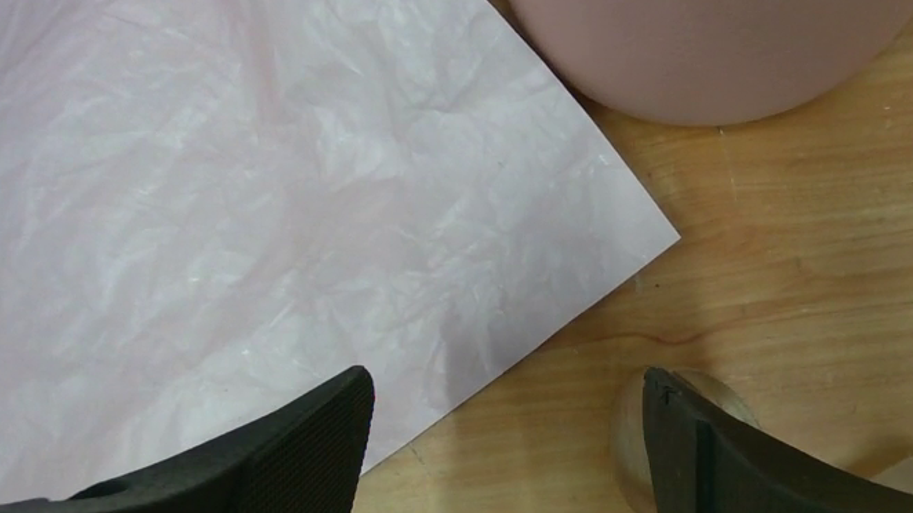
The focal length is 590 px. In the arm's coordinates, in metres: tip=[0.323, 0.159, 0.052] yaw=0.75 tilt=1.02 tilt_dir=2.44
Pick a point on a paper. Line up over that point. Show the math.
Paper: pixel (294, 186)
Spot straight below the gripper: (533, 387)
Gap right in the image ≈ -0.082 m
Gap up in the image ≈ 0.069 m
Image right, in the arm's axes = (cos(yaw), sin(yaw)) = (cos(0.75), sin(0.75)) = (0.732, 0.682)
Image up, in the arm's axes = (-sin(yaw), cos(yaw)) = (-0.682, 0.732)
Move = gap right × image right + gap up × image up = -0.082 × (0.732, 0.682) + 0.069 × (-0.682, 0.732) = (-0.107, -0.005) m
Goal = tip + move = (0.323, 0.159) + (-0.107, -0.005) = (0.216, 0.154) m
Distance to move = √((-0.107)² + (-0.005)²) = 0.107 m
Lined up before the move (within 0.02 m)? 0.107 ≥ 0.02, so no
